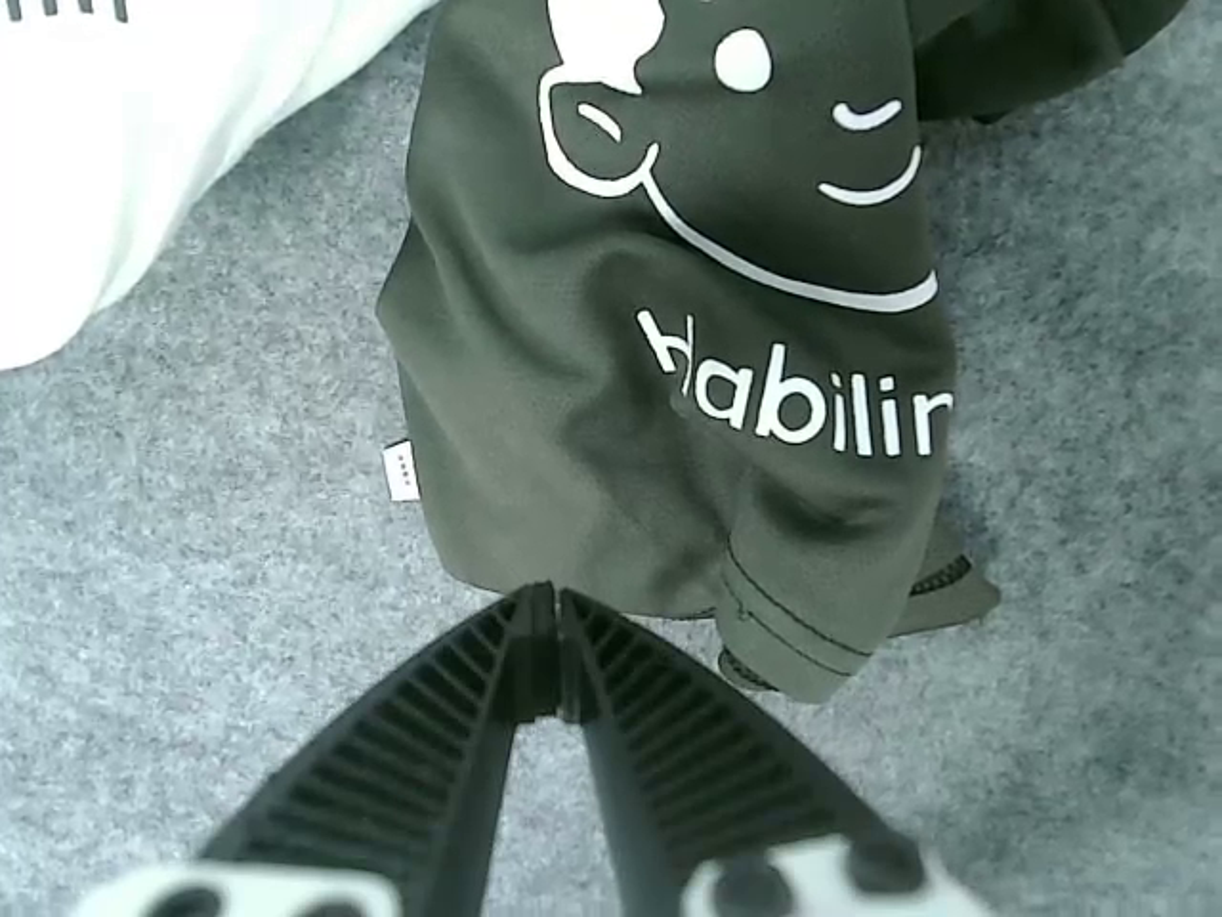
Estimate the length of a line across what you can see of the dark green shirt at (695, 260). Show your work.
Actual size ≈ 10.4 cm
Endpoints: (405, 170), (952, 340)
Size in the image = √((952 − 405)² + (340 − 170)²) = 573 px
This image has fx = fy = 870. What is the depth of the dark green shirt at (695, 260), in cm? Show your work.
Distance from the camera = focal length × actual size / size in the image = 870 × 10.4 / 573 = 15.8 cm
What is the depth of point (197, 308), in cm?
18.0
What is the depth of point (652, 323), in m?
0.16
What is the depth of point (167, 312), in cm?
17.9
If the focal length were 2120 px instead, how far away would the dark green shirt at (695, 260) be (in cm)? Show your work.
Distance from the camera = focal length × actual size / size in the image = 2120 × 10.4 / 573 = 38.5 cm
